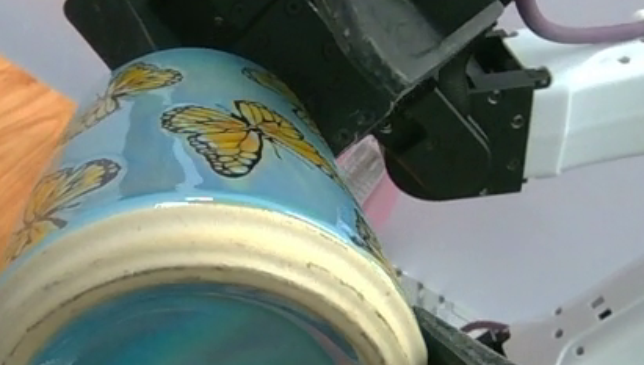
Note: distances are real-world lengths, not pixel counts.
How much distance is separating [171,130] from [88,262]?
1.57 inches

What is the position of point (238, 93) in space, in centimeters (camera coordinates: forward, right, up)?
(15.6, -2.0, 2.0)

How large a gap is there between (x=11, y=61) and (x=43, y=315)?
0.678 metres

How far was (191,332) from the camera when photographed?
0.331 ft

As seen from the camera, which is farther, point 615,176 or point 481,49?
point 615,176

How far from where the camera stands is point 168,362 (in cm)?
10.2

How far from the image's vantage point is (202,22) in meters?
0.223

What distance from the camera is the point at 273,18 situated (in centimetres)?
21.4

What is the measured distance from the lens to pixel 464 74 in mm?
312

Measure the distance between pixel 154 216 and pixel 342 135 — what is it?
128mm

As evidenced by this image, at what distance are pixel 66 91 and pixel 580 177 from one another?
0.568 meters

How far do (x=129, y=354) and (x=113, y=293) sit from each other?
1.1 centimetres

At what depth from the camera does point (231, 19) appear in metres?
0.217

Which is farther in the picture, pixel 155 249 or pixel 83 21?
pixel 83 21

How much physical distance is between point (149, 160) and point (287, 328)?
3.8cm

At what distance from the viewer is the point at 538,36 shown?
13.70 inches

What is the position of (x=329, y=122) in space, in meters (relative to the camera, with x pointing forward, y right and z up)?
(0.220, 0.001, 0.018)

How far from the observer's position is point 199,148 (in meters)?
0.121

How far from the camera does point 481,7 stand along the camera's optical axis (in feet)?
0.656

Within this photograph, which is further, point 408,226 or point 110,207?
point 408,226

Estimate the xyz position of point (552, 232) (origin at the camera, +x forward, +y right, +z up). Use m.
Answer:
(0.772, 0.240, -0.056)

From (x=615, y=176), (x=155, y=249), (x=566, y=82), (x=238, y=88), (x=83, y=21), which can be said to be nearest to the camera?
(x=155, y=249)

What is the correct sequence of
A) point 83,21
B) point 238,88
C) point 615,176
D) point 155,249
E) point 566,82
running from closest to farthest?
point 155,249
point 238,88
point 83,21
point 566,82
point 615,176
